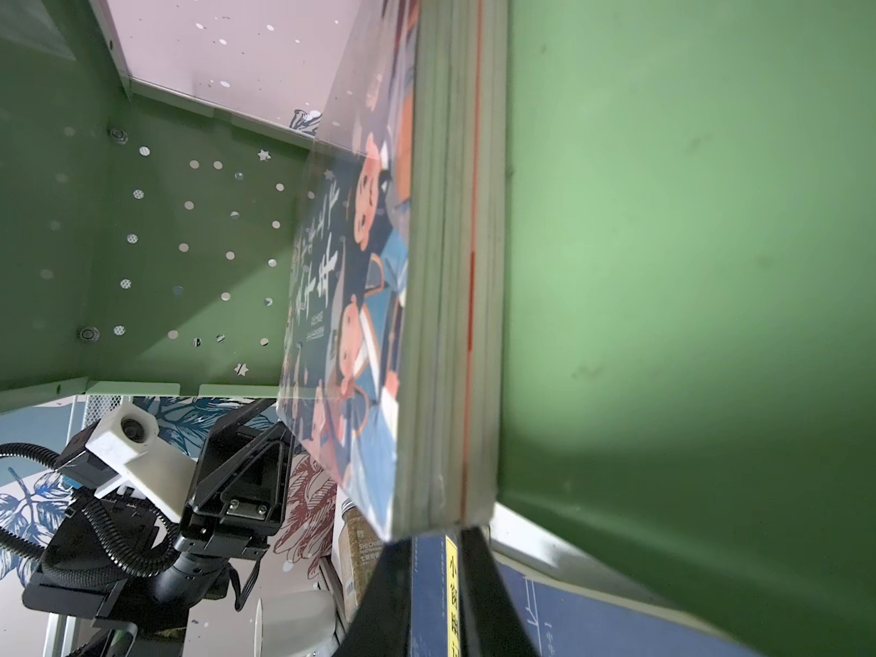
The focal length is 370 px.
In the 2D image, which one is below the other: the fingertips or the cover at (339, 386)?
The fingertips.
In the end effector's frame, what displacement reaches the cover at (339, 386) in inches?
Left: 1.1 in; up: 0.7 in; forward: 1.4 in.
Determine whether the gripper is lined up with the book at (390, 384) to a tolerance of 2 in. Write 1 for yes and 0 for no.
1
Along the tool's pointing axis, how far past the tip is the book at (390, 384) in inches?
0.2 in.
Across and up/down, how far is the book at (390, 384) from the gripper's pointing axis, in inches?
Left: 0.3 in; up: 1.5 in.
